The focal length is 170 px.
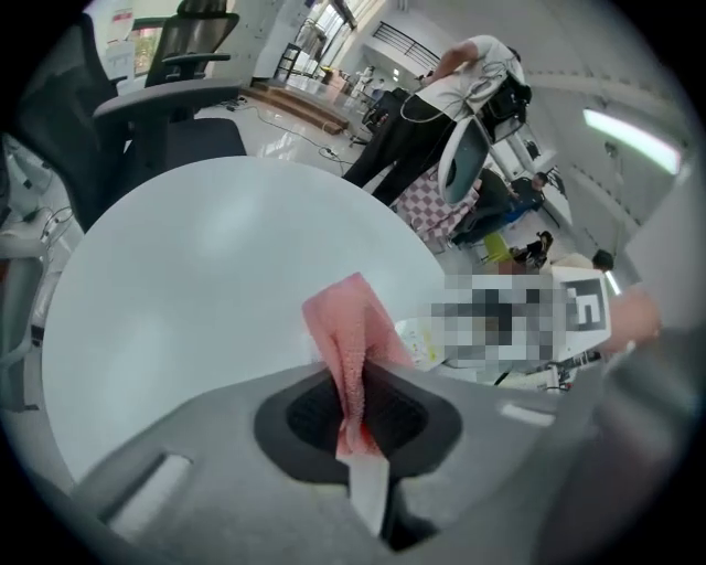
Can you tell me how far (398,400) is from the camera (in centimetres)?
6.9

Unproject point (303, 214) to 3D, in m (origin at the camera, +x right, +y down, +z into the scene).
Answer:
(-0.053, -0.069, 0.168)

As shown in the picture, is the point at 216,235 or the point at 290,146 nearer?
the point at 216,235

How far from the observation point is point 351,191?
0.755 feet

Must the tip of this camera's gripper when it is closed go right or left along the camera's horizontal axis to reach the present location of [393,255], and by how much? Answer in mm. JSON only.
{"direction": "right", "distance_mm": 46}

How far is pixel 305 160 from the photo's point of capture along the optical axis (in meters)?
1.421

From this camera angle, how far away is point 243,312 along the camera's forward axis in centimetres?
10.3

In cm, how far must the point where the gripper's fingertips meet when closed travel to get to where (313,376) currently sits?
4.1

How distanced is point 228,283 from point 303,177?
162 millimetres

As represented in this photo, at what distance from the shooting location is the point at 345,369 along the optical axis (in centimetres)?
9.5

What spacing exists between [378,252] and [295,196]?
0.120 m

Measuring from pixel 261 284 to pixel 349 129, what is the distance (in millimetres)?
3117

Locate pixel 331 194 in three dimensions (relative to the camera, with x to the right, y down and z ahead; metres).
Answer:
(-0.029, -0.110, 0.204)

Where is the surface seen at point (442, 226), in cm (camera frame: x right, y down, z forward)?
(84.3, -49.1, 142.4)

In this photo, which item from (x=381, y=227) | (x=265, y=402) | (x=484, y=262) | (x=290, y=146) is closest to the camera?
(x=265, y=402)

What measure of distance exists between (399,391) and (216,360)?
0.358ft

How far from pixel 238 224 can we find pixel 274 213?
1.44 inches

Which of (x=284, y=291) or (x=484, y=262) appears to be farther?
(x=484, y=262)

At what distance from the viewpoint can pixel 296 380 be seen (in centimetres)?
7.4

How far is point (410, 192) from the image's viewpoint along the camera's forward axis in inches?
52.35

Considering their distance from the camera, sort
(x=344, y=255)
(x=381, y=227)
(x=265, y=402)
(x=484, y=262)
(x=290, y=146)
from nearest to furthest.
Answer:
(x=265, y=402), (x=344, y=255), (x=381, y=227), (x=290, y=146), (x=484, y=262)

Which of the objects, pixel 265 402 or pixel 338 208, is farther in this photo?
pixel 338 208

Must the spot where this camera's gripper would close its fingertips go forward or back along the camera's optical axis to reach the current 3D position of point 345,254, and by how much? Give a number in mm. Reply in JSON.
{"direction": "forward", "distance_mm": 67}

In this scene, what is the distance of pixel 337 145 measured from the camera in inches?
72.39

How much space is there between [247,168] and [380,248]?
187 millimetres

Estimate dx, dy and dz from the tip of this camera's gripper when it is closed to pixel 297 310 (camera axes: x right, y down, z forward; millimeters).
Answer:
(-52, -28, 16)

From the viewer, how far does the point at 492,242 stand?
252.7 centimetres
